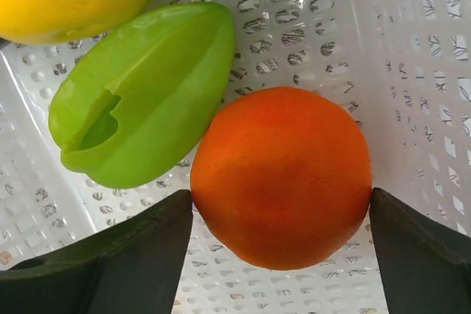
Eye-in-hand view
<question>How wide does the orange fruit seen at (280,177) measure in millimetres?</question>
<answer>Around 68 mm</answer>
<question>For this image, determine the depth of the orange fruit seen at (280,177). (Unit: millimetres)</question>
<answer>Around 126 mm</answer>
